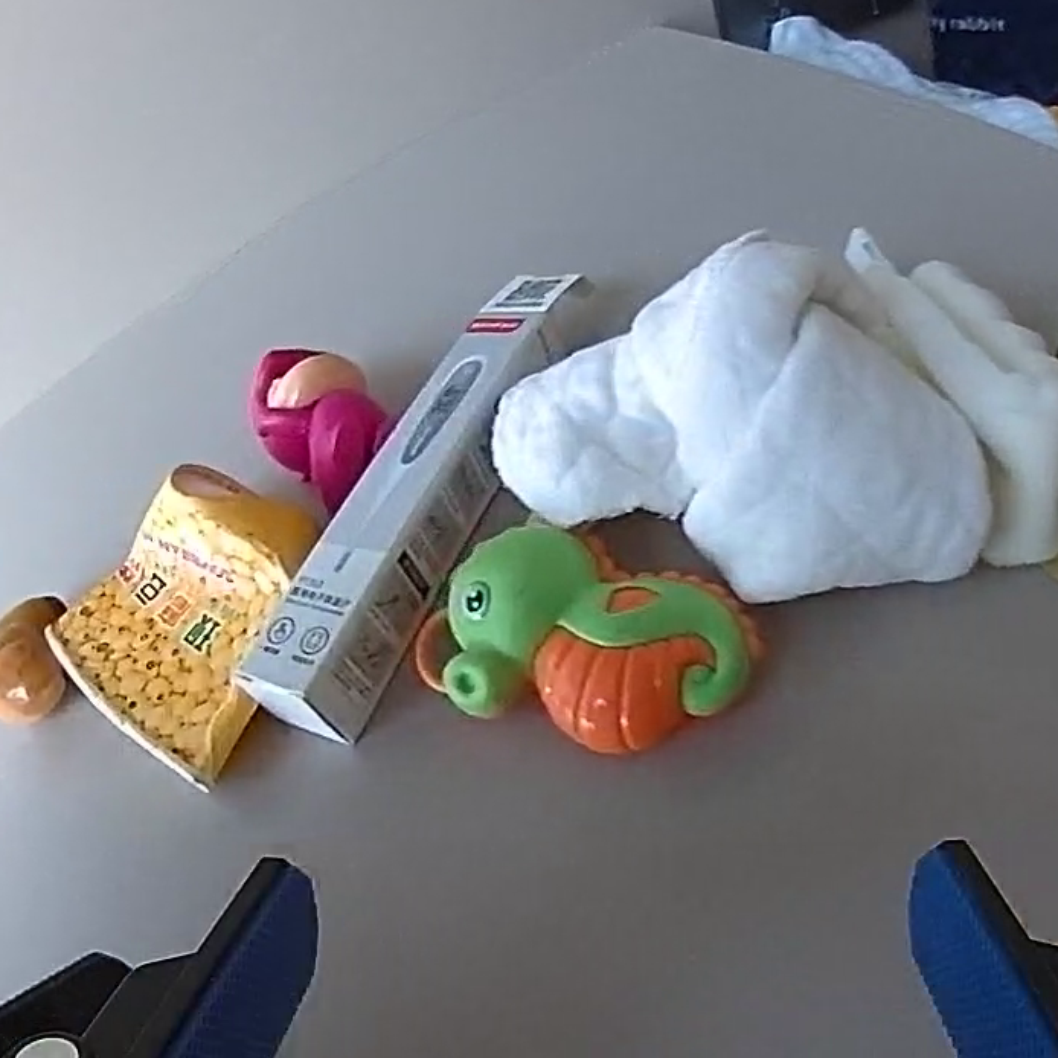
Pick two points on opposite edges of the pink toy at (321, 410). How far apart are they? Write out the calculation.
Physical span ~ 3.9 cm
Edge pixels: (273, 458), (361, 373)
Span in pixels = sqrt((361 - 273)**2 + (458 - 373)**2) = 122 px
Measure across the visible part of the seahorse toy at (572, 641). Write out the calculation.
Physical span ~ 7.3 cm
Edge pixels: (446, 596), (737, 701)
Span in pixels = sqrt((737 - 446)**2 + (701 - 596)**2) = 309 px
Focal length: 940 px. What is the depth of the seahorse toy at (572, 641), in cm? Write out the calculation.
Depth = focal length * physical span / span in pixels = 940 * 7.3 / 309 = 22.2 cm
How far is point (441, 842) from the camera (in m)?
0.214
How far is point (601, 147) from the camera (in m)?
0.393
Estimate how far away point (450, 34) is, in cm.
42.4
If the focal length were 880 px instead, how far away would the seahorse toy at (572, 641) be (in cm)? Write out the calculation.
Depth = focal length * physical span / span in pixels = 880 * 7.3 / 309 = 20.8 cm
